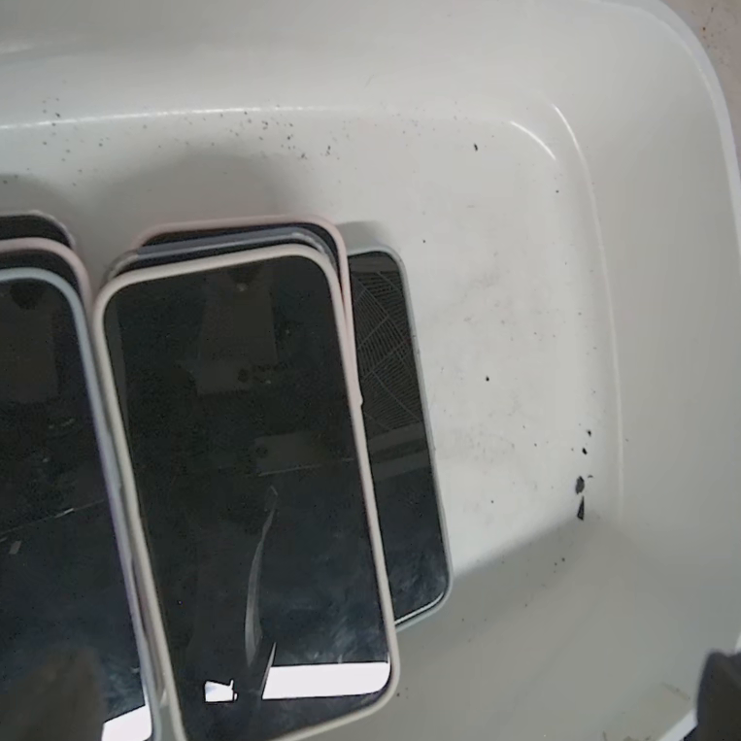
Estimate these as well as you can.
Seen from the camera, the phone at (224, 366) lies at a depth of 20 centimetres.
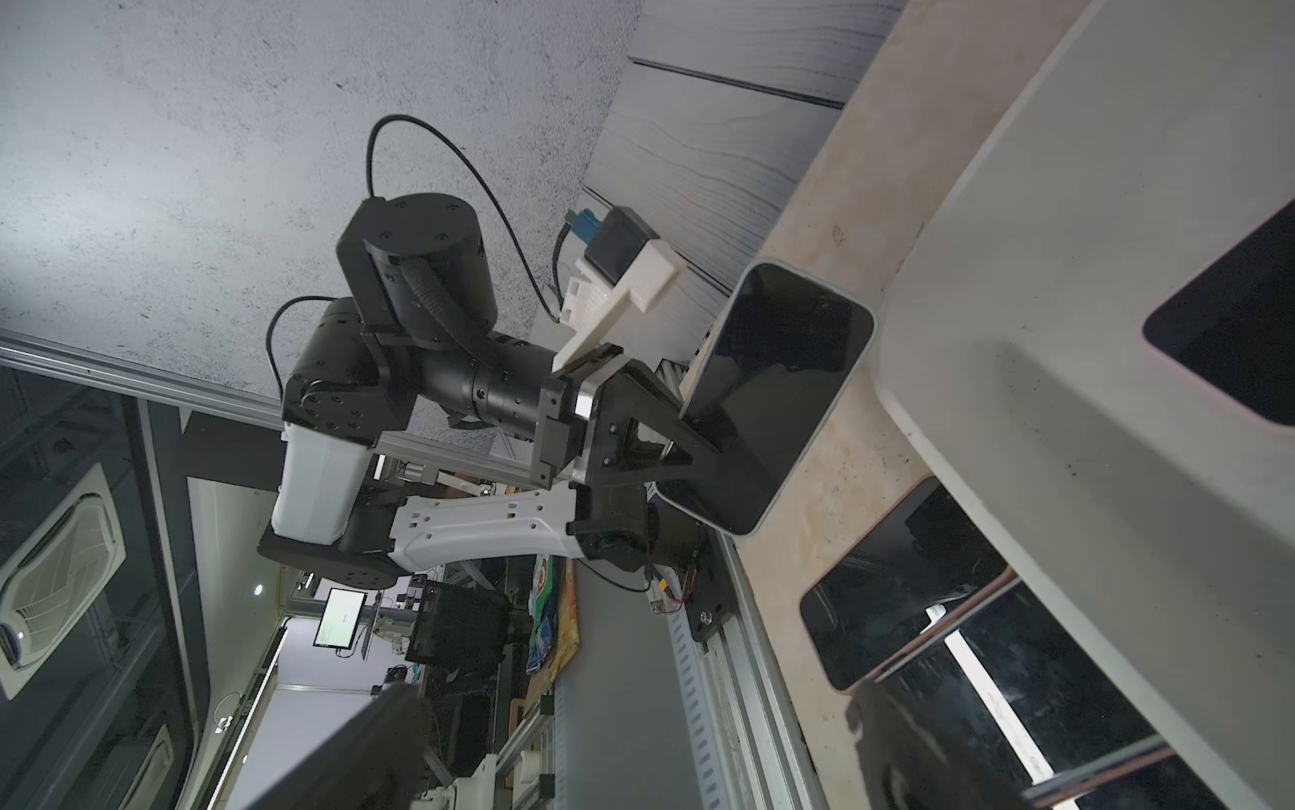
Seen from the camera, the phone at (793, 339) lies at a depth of 24 centimetres.
